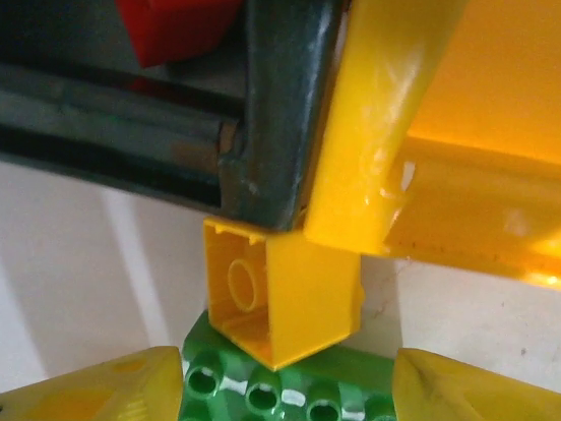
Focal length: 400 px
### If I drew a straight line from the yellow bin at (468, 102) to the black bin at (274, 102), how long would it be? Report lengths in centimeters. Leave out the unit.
6.9

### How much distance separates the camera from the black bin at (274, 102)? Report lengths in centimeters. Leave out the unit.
5.2

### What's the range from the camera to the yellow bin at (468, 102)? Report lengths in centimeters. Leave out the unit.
10.0

